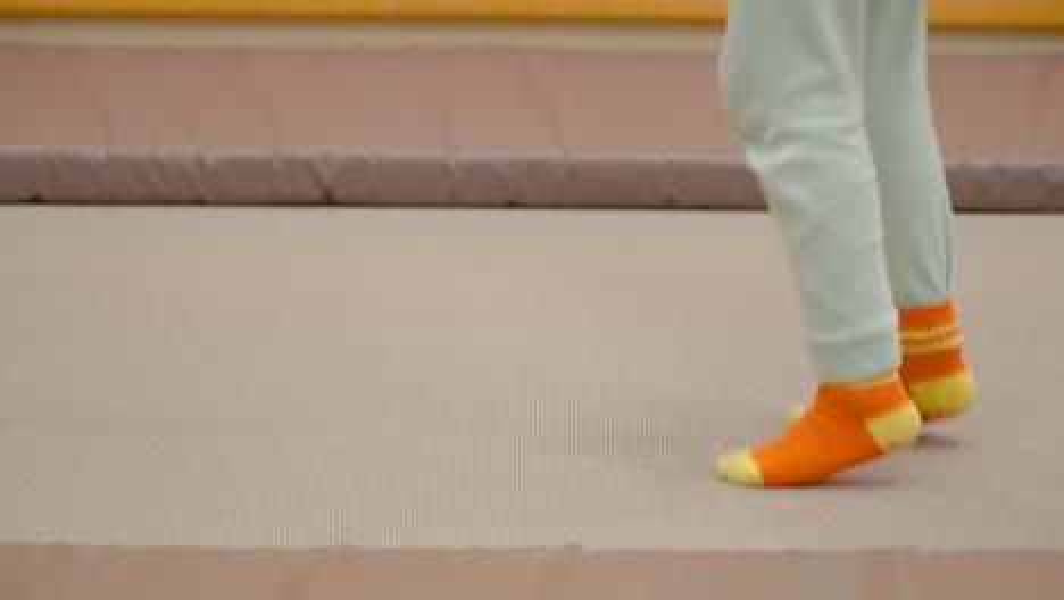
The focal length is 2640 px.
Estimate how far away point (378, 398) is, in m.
2.655
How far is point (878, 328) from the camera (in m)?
2.282
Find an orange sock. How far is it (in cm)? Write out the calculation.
Pixel: (830, 435)
Endpoints: (724, 478), (910, 401)
Size in pixels = √((910 − 724)² + (478 − 401)²) = 201 px
Physical size ≈ 18.0 cm
Distance = focal length × physical size / size in pixels = 2640 × 18.0 / 201 = 236.4 cm
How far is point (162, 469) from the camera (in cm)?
243.2
